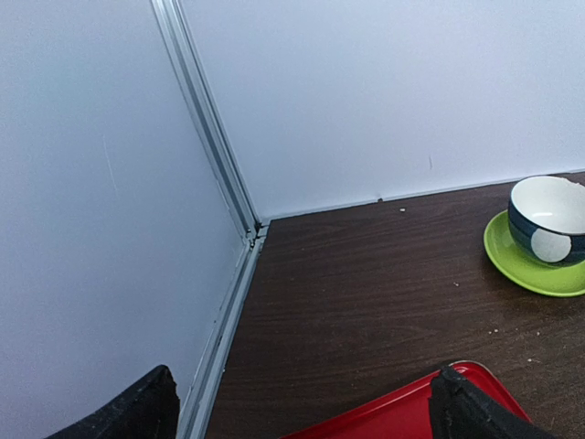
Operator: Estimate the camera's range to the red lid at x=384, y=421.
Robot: Its depth is about 19.4 cm.
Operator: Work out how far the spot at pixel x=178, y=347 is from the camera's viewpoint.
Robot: I'd estimate 29.3 cm.
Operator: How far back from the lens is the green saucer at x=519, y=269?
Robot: It's roughly 25.9 cm from the lens.
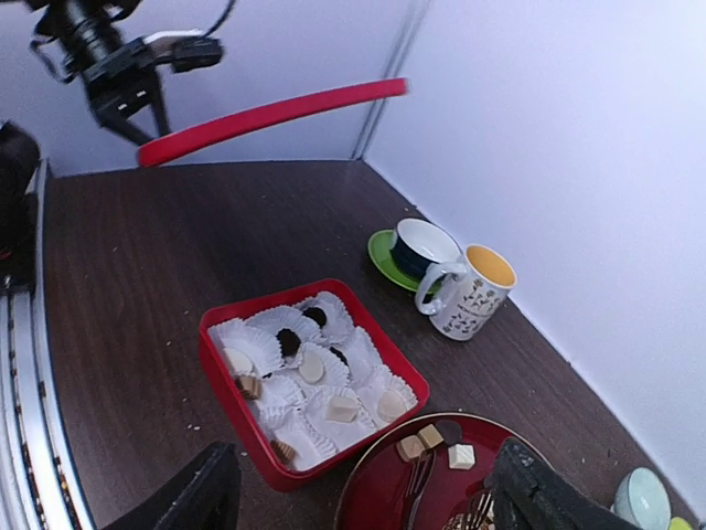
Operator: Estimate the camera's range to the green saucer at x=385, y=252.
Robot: Its depth is about 61.3 cm.
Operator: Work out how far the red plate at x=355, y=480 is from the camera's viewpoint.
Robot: I'd estimate 31.6 cm.
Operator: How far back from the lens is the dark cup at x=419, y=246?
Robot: It's roughly 56.3 cm from the lens.
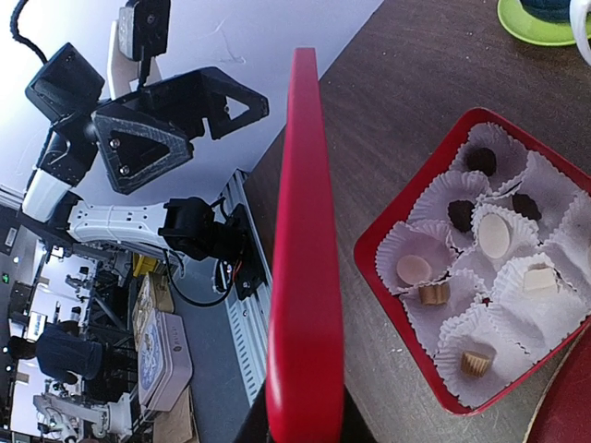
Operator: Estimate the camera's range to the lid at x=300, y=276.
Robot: Its depth is about 5.4 cm.
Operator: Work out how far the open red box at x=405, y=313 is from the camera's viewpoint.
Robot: I'd estimate 25.9 cm.
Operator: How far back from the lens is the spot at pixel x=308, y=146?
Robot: It's roughly 8.1 cm from the lens.
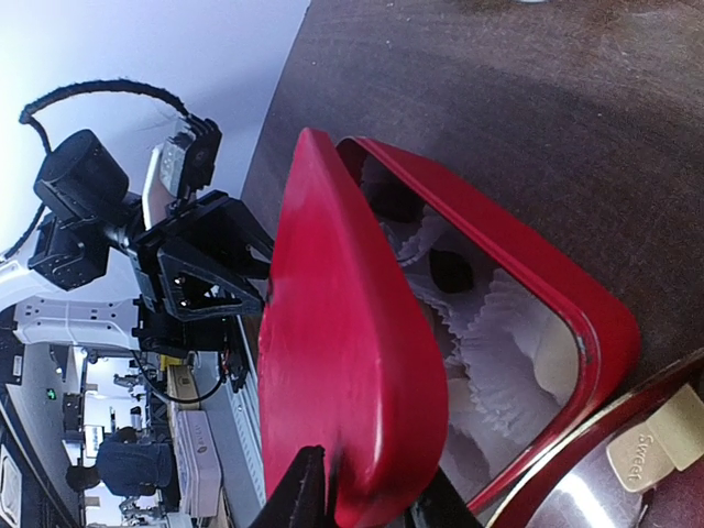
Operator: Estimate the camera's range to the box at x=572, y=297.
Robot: Its depth is about 10.3 cm.
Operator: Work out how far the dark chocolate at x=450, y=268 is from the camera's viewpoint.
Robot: I'd estimate 19.3 cm.
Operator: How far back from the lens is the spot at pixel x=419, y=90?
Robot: It's roughly 24.3 cm from the lens.
